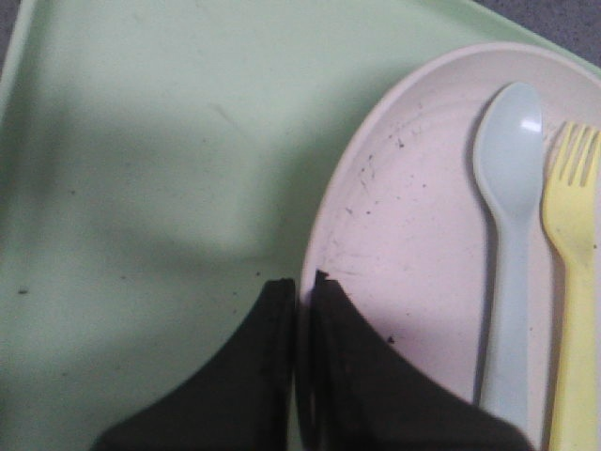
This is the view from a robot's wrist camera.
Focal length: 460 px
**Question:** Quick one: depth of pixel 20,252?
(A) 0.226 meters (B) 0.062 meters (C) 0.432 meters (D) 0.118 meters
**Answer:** (D) 0.118 meters

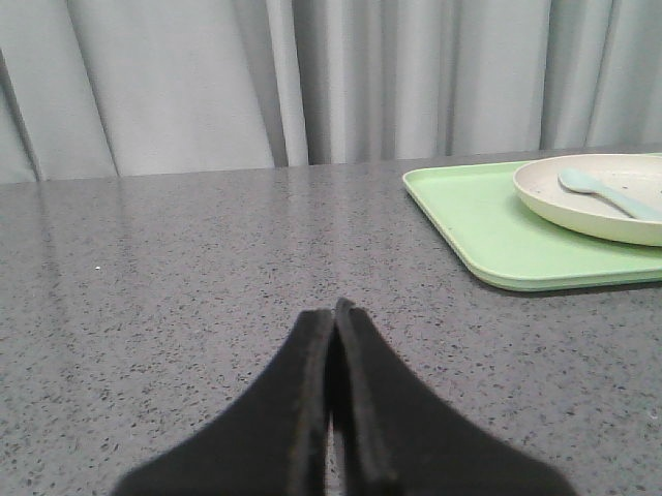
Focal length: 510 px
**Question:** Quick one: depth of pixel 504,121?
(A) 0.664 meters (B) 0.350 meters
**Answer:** (A) 0.664 meters

